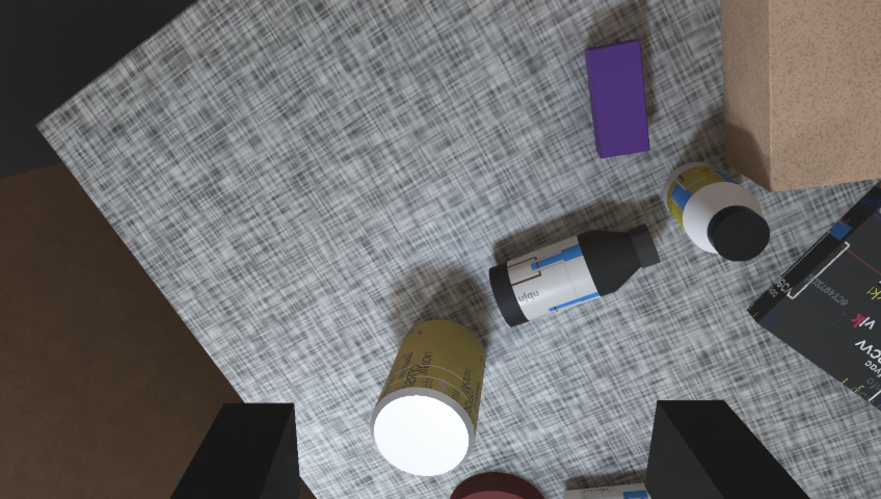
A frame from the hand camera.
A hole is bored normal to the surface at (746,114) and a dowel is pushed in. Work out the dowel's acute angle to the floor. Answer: About 0 degrees
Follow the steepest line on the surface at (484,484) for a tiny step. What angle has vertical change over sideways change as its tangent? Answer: About 90 degrees
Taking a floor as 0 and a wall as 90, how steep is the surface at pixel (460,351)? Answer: About 90 degrees
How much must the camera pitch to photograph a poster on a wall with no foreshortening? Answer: About 68 degrees
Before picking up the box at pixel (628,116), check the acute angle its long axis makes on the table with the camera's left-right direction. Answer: About 78 degrees
